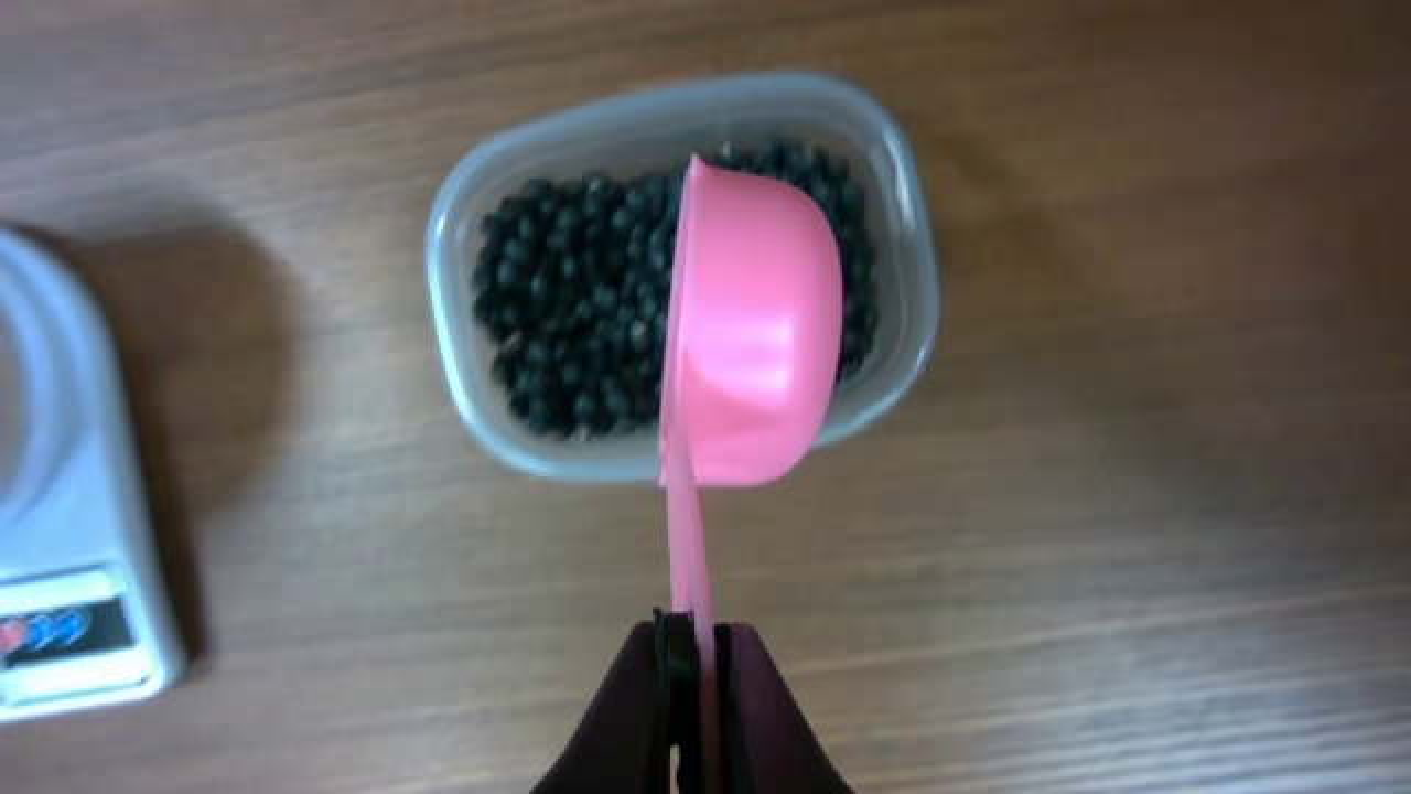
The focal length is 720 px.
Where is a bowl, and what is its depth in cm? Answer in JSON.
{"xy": [625, 135], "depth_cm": 23.6}
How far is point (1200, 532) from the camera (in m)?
0.291
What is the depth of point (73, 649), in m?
0.303
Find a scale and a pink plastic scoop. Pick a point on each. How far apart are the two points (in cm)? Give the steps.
Scale: pixel (91, 642), depth: about 30.2 cm
Pink plastic scoop: pixel (757, 276), depth: about 12.1 cm
Difference across the image: about 29.6 cm
Depth difference = 30.2 - 12.1 = 18.1 cm
Distance = sqrt(difference across the image^2 + depth difference^2) = sqrt(29.6^2 + 18.1^2) = 34.7 cm
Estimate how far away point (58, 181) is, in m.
0.316
